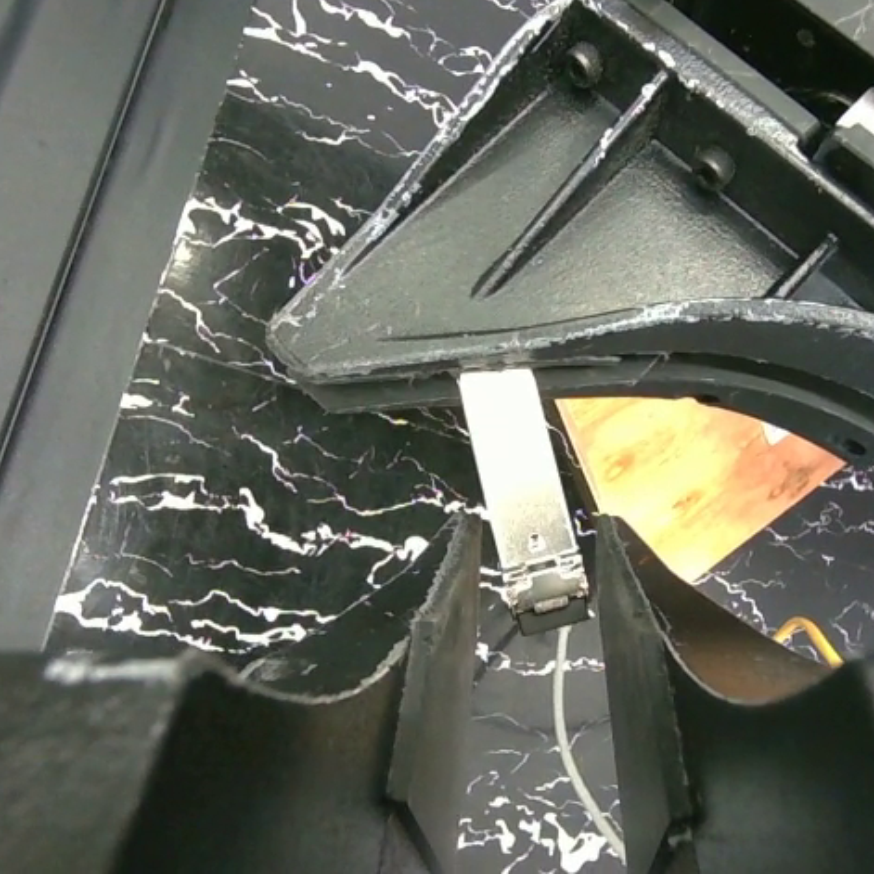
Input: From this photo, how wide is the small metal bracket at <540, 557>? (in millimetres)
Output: Around 13 mm across.
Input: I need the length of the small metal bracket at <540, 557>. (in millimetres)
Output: That's around 45 mm.
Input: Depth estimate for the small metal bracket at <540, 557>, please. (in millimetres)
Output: That's 125 mm.
